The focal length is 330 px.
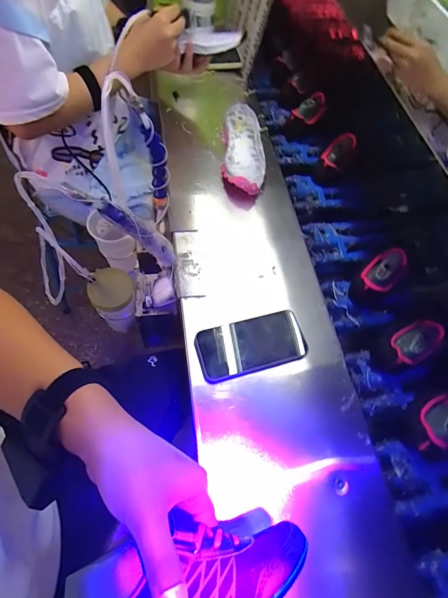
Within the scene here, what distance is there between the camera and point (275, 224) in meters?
0.630

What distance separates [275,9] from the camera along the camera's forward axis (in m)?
0.741

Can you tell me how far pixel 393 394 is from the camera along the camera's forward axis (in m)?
0.537

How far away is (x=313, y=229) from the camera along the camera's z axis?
2.253 ft

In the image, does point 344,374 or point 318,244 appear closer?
point 344,374

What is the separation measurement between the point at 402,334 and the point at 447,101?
2.331 feet

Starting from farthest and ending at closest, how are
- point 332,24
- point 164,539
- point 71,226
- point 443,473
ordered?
1. point 332,24
2. point 71,226
3. point 443,473
4. point 164,539

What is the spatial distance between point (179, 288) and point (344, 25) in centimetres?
117.2

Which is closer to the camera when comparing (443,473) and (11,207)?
(443,473)

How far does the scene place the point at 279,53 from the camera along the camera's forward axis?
0.884 metres

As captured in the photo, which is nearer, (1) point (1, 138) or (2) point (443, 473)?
(2) point (443, 473)

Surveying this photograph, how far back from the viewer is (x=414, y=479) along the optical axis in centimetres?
47.7

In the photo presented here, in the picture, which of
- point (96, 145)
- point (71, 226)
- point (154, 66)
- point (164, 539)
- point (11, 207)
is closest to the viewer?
point (164, 539)

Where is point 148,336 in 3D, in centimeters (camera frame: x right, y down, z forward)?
(-16.0, 7.9, 69.2)

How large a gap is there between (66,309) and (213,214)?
0.971 metres

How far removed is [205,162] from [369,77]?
515 mm

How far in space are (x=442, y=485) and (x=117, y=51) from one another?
2.809 ft

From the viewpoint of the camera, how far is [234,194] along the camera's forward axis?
2.177 feet

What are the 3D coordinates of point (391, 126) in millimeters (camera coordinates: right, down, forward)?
(446, -458, 877)

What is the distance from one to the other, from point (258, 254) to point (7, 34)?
1.598 ft

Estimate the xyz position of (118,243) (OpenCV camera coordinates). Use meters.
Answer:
(-0.202, -0.107, 0.631)

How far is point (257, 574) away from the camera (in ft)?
0.773

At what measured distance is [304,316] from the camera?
1.817 ft
